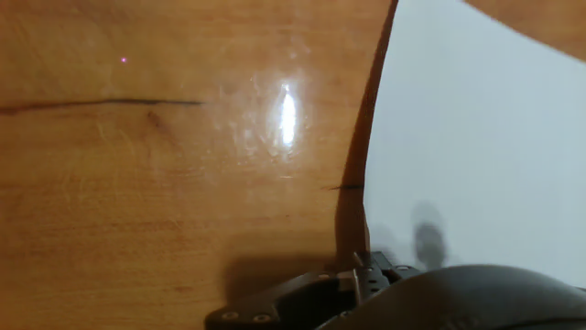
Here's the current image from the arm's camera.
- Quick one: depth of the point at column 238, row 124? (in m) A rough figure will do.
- Somewhere near 0.29 metres.
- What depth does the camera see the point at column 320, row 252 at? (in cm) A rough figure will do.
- That's 29 centimetres.
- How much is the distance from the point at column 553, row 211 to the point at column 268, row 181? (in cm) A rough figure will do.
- About 20 centimetres.
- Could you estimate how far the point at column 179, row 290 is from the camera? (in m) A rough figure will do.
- About 0.28 metres from the camera.
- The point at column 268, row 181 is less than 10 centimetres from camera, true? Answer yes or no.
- no
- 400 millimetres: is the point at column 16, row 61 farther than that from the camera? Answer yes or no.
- no
